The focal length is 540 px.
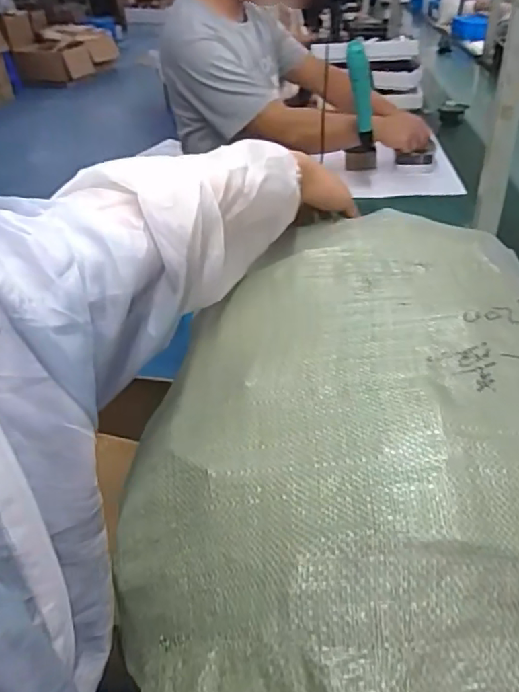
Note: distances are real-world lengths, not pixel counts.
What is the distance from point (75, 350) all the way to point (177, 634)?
0.620 ft

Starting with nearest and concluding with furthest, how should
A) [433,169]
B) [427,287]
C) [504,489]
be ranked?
[504,489], [427,287], [433,169]

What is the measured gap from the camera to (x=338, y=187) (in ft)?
2.102

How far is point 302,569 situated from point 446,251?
14.67 inches

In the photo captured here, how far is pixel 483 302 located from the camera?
1.450 feet

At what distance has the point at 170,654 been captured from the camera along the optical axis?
34.3 cm

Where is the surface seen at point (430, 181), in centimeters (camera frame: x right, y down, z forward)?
(43.4, -39.9, 133.3)

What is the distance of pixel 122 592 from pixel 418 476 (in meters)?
0.228

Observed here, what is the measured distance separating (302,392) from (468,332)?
0.472 ft

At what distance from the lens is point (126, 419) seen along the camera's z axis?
896 millimetres

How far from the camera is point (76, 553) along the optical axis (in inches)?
12.31

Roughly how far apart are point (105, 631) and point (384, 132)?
124.8cm

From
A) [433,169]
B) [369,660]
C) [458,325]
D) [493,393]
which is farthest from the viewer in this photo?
[433,169]

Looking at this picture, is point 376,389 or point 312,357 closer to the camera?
point 376,389

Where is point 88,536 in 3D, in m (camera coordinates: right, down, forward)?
(-0.098, 0.113, 0.317)

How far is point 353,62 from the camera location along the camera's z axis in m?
1.128

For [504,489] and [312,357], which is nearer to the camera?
[504,489]

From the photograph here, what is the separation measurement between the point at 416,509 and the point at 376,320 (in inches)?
7.88

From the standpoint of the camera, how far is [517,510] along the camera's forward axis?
28.6cm

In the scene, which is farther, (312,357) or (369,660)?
(312,357)

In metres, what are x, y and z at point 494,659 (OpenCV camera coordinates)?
(0.124, 0.164, 0.255)

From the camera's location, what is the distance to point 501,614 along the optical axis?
0.262 meters

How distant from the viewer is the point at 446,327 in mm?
417
